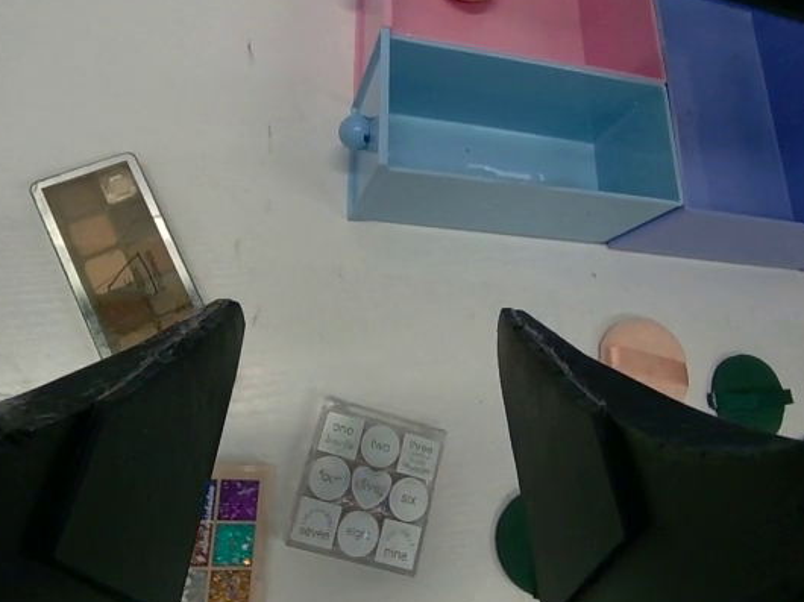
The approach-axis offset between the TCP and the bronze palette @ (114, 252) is 10 cm.
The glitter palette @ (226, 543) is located 18 cm from the end effector's fingertips.
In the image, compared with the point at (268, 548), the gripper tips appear higher.
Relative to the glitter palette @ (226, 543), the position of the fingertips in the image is higher.
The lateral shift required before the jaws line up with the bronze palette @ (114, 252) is 13 cm left.
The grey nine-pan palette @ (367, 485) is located 17 cm from the end effector's fingertips.
